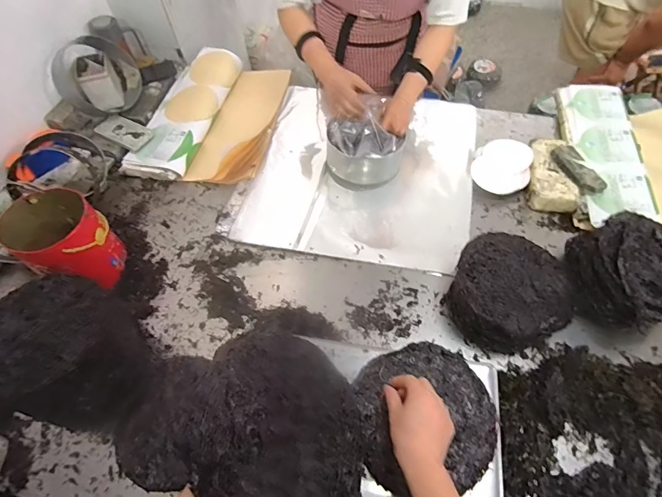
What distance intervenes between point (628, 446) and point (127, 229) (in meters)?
1.107

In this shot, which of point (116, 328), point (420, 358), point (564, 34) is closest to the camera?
point (420, 358)

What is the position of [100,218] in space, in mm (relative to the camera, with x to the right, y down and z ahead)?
(-474, -62, 828)

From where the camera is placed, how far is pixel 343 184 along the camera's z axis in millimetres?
1049

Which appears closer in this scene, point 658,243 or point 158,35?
point 658,243

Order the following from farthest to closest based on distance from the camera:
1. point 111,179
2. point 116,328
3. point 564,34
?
1. point 564,34
2. point 111,179
3. point 116,328

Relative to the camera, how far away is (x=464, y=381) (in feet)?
1.869

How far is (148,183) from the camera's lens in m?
1.054

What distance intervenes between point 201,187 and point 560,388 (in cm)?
93.0

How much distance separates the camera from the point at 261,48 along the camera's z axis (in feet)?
5.606

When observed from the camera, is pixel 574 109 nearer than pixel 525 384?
No

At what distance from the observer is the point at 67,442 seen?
2.338 feet

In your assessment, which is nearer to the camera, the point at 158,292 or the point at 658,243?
the point at 658,243

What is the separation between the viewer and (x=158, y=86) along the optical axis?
3.957 ft

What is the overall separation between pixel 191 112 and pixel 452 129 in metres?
0.767

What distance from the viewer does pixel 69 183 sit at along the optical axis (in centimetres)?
105.4

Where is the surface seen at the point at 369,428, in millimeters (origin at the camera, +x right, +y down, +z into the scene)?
(53, 247, 539)

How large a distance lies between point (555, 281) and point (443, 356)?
309 mm

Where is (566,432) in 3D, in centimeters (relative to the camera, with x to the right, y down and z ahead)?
(41.4, 32.2, 68.1)

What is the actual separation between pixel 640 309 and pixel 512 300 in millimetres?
218

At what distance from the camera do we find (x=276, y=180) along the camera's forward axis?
1.026m

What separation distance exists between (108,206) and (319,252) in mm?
552

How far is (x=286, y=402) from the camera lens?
0.404 m
